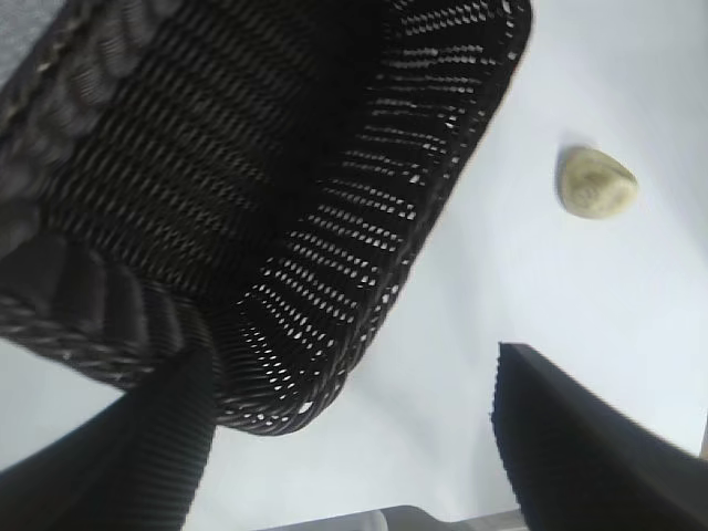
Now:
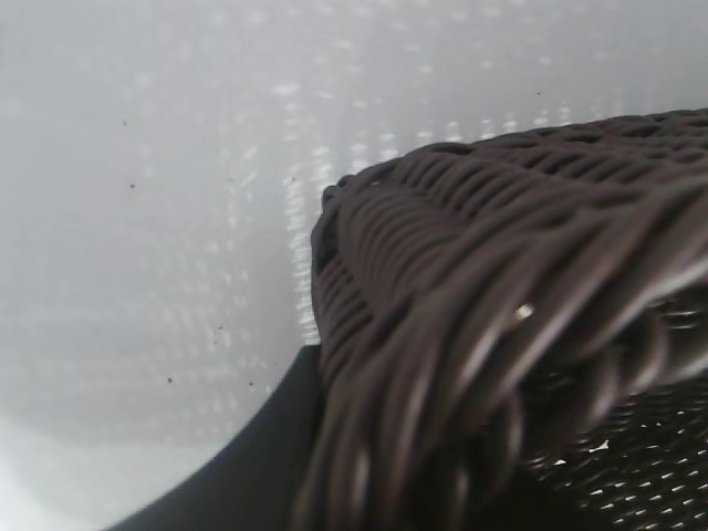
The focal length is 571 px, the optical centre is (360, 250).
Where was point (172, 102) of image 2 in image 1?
out of view
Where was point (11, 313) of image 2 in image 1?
out of view
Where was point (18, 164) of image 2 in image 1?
out of view
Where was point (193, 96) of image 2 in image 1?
out of view
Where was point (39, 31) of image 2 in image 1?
out of view
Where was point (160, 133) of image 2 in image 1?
out of view
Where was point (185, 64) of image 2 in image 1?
out of view
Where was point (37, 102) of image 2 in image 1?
out of view
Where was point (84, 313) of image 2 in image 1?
out of view
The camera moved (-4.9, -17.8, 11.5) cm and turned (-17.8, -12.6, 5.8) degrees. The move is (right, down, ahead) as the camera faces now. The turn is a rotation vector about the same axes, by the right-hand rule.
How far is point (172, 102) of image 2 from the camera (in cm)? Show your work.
In image 1: out of view, so can't triangulate
Depth ≈ 15.2 cm
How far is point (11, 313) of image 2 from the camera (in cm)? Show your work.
In image 1: out of view, so can't triangulate
Depth ≈ 15.9 cm
